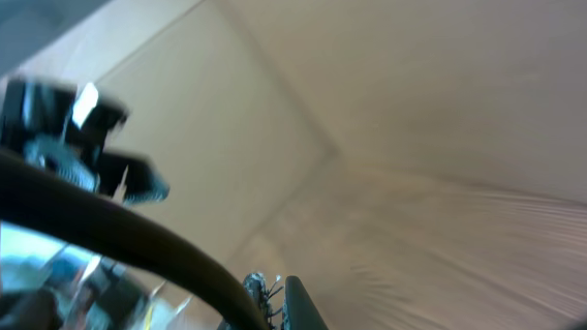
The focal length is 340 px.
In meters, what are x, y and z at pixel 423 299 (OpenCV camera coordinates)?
(0.203, 0.210, 0.527)

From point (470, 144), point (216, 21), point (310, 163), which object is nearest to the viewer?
point (470, 144)

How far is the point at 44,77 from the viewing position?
86.8 cm

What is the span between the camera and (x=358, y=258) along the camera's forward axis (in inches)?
27.36

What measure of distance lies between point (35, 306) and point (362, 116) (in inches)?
27.08

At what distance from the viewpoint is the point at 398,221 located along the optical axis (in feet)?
2.307

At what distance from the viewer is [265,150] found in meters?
1.126

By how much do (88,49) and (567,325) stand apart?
1.128m

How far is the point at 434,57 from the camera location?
18.98 inches

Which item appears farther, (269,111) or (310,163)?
(310,163)

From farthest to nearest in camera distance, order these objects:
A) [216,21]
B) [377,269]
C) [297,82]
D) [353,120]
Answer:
[216,21], [297,82], [353,120], [377,269]

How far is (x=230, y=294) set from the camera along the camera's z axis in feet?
0.192

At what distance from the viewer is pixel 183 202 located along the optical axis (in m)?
1.046

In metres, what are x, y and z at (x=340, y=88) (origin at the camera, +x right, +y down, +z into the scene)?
(0.105, -0.171, 0.756)

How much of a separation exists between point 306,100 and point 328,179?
261mm

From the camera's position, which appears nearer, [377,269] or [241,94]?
[377,269]

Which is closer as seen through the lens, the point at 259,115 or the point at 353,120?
the point at 353,120

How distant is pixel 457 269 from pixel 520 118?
0.800ft

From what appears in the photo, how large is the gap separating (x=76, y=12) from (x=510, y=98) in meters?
1.037

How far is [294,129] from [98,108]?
803 mm

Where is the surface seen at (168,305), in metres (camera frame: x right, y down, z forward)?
(-0.400, 0.452, 1.055)

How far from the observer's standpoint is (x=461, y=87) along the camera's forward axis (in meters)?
0.483

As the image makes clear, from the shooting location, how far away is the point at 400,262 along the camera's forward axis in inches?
24.30
